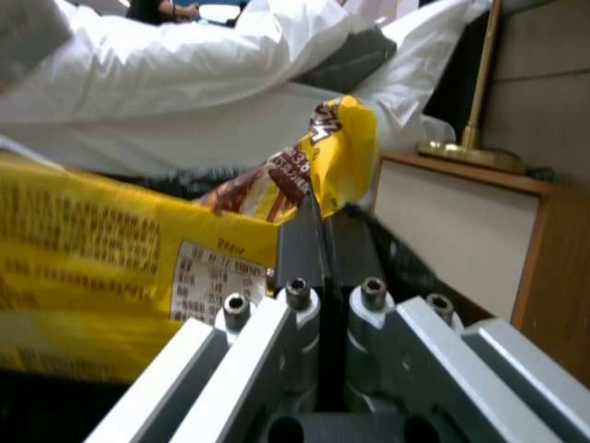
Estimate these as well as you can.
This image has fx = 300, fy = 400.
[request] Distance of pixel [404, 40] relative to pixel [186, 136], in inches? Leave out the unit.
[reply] 24.5
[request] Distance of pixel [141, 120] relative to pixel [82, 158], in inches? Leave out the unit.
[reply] 4.9
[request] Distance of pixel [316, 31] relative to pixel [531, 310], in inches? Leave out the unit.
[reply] 22.6
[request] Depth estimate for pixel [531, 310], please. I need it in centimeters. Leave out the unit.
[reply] 41.6
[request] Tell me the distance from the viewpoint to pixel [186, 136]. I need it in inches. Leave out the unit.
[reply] 24.1
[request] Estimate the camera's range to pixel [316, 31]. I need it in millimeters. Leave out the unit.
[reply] 685
